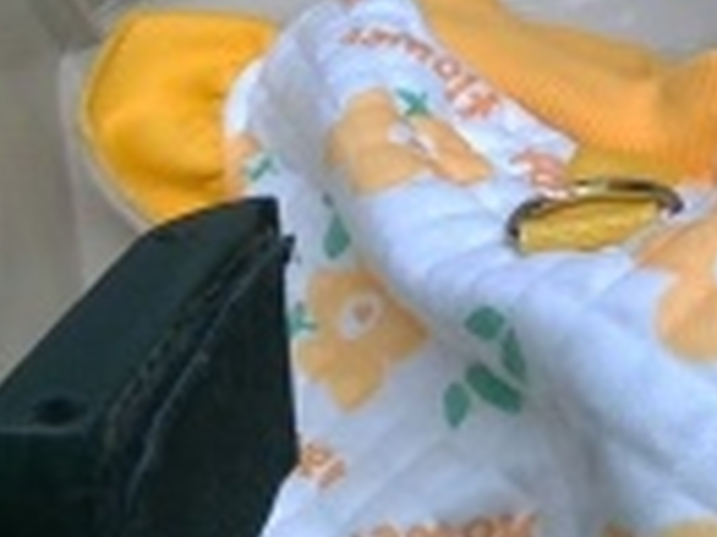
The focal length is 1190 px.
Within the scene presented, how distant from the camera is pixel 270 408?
98mm

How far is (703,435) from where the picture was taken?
0.129 m

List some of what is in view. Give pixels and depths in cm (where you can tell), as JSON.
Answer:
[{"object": "crumpled quilted garment", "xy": [615, 512], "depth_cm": 13.5}, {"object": "small gold ring", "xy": [593, 210]}]

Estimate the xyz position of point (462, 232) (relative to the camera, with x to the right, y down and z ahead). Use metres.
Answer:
(0.016, -0.005, 0.174)

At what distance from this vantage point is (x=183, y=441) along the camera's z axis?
8.1 centimetres

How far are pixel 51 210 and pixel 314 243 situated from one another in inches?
2.36

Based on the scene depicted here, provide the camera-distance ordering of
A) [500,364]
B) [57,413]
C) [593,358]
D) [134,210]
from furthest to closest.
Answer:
[134,210], [500,364], [593,358], [57,413]

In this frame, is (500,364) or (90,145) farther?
(90,145)

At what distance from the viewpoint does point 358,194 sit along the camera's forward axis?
0.623 ft

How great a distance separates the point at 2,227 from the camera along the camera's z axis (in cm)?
22.3

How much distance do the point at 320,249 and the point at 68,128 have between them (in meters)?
0.080

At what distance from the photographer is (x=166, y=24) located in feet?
0.861

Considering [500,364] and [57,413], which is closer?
[57,413]

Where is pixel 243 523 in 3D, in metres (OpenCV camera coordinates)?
(-0.008, 0.019, 0.092)

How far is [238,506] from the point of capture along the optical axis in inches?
3.59

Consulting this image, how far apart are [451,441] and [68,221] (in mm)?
110

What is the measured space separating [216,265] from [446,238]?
0.281 feet

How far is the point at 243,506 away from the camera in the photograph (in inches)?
3.66
